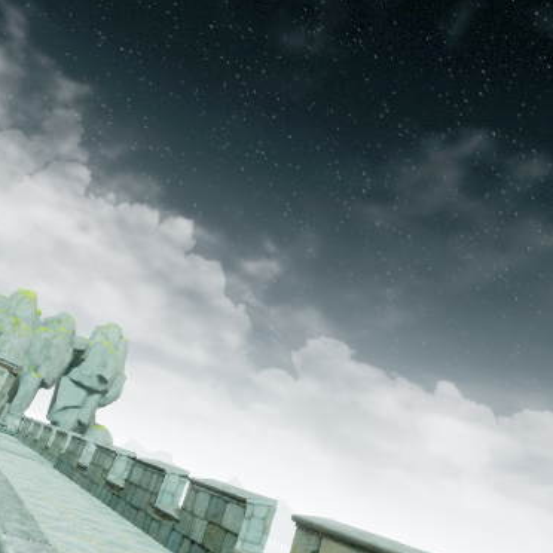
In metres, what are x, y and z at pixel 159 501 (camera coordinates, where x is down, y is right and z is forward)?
(5.33, -2.76, 10.60)

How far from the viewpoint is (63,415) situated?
48310 millimetres

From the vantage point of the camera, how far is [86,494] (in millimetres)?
13480

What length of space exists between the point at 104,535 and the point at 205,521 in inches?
72.7

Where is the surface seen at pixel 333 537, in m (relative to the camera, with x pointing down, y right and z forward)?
(3.57, 0.73, 6.34)

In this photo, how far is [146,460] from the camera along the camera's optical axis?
12.4m

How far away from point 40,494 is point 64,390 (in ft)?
142

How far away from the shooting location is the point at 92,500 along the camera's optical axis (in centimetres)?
1260

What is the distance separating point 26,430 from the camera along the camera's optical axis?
2707 centimetres

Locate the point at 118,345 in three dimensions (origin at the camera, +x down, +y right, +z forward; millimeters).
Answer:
(8852, -19404, 55521)

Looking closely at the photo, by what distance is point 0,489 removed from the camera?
8.00 metres

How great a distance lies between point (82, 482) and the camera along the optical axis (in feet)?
48.9

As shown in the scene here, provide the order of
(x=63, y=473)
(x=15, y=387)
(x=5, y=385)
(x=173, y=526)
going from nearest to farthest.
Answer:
(x=173, y=526) → (x=63, y=473) → (x=5, y=385) → (x=15, y=387)

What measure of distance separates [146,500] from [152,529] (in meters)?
0.98

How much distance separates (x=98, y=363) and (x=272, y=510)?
46.8 metres

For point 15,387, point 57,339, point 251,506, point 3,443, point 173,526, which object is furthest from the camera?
point 57,339

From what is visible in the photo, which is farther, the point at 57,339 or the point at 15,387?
the point at 57,339

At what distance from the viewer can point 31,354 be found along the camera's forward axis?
128 feet

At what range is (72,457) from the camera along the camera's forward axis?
17148 mm

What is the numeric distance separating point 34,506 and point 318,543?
5564mm

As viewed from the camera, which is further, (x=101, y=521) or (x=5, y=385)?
(x=5, y=385)

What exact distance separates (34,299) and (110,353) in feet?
38.9
